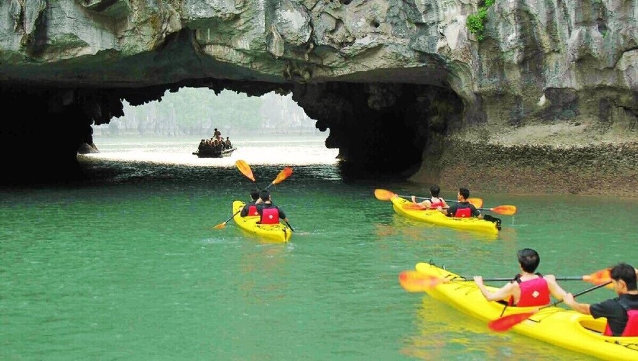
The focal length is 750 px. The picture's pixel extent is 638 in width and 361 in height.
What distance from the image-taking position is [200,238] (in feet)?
38.4

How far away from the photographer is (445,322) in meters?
7.20

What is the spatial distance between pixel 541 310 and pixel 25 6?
1207 cm

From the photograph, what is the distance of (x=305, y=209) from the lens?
1503cm

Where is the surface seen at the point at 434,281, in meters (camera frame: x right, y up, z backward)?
(1.17, -1.02, -7.52)

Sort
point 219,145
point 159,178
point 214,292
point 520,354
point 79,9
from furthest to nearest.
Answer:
1. point 219,145
2. point 159,178
3. point 79,9
4. point 214,292
5. point 520,354

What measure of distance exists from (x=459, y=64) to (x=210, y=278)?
31.9 feet

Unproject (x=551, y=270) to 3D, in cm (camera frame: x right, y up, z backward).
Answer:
(290, -113, -934)

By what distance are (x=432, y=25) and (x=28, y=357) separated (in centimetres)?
1229

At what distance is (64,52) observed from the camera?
1561 cm

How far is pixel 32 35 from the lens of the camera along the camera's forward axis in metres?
15.0

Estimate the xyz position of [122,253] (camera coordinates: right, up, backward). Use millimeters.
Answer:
(-2761, -1034, -10492)

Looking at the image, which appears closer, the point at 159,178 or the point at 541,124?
the point at 541,124

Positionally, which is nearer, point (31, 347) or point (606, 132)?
point (31, 347)

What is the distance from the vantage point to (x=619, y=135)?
16047 mm

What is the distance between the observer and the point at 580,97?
16328 mm

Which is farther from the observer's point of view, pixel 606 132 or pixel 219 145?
pixel 219 145

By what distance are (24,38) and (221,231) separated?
6157 mm

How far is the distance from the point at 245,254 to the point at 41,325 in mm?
3804

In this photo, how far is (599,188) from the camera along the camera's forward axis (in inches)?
640

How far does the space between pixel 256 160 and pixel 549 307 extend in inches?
1135

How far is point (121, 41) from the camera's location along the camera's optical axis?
51.6ft

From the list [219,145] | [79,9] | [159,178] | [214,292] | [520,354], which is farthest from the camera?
[219,145]
